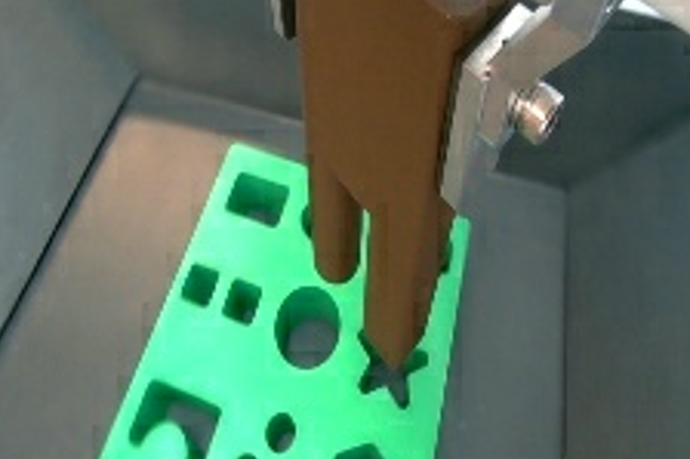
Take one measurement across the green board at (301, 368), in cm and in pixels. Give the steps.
Real size ≈ 22.5 cm
Opposite edges: (160, 320), (437, 414)
Size in the image = √((437 − 160)² + (414 − 320)²) = 293 px
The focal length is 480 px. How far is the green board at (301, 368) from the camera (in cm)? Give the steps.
Depth = focal length × real size ÷ size in the image = 480 × 22.5 ÷ 293 = 36.9 cm
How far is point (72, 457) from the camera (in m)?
0.391
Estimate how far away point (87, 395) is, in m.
0.412
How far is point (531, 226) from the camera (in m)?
0.474
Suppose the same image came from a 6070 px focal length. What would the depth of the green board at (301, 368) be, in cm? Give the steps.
Depth = focal length × real size ÷ size in the image = 6070 × 22.5 ÷ 293 = 466.1 cm
